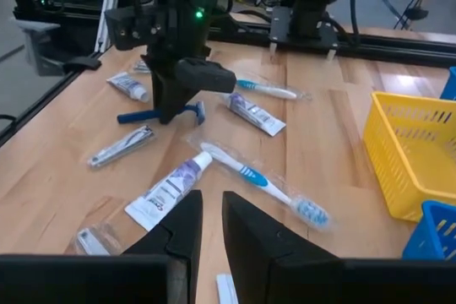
Q: Would the tool's pointing direction hit within 5.1cm of the toothbrush located at column 308, row 211?
A: no
Q: Is the target, the tube located at column 153, row 205, left or right of where the fingers are? Tell me briefly.
A: The answer is left.
Q: How far ahead of your fingertips is the tube located at column 153, row 205, counting only the way the gripper faces? Tell me briefly.
A: Something like 13.1cm.
Q: Would the gripper still be short of the toothbrush located at column 308, row 211 after advancing 30cm in the direction it points?
A: no
Q: How much higher or lower than the tool line is the tube located at column 153, row 205, as seen by the wrist camera? Tell me briefly.
A: Jog 8.2cm down.
